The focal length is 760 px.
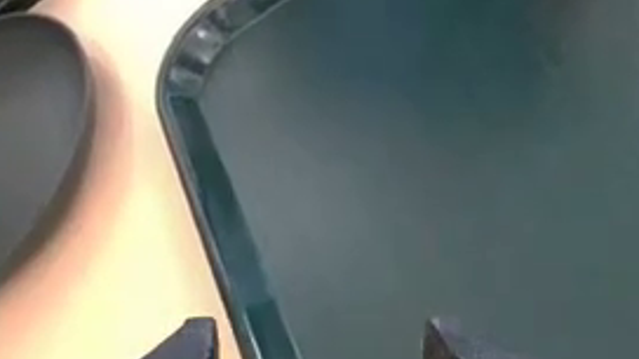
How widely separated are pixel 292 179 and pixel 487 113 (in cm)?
11.2

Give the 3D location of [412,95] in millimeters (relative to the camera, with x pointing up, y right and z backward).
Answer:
(46, 50, -432)

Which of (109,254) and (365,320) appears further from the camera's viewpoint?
(109,254)

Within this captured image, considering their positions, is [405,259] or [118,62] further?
[118,62]

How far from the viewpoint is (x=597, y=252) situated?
0.344 metres

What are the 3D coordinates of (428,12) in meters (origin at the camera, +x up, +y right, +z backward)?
(0.096, 0.062, -0.457)

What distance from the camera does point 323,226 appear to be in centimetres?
41.3

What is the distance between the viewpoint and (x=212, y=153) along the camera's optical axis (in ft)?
1.545

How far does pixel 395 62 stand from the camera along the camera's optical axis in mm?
449

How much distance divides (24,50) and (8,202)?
0.132 metres

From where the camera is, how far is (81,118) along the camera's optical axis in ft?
1.671

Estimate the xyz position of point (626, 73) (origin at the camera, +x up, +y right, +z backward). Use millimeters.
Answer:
(50, 146, -382)

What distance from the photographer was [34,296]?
48.5 cm

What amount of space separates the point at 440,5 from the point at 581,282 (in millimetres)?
191

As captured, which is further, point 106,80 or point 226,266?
point 106,80

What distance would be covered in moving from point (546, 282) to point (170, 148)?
0.236m

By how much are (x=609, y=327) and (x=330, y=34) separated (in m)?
0.248

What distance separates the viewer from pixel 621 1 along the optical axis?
40.4 centimetres

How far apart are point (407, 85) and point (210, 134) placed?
0.423ft

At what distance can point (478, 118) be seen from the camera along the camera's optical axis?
406mm

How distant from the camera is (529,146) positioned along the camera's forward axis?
1.261 ft
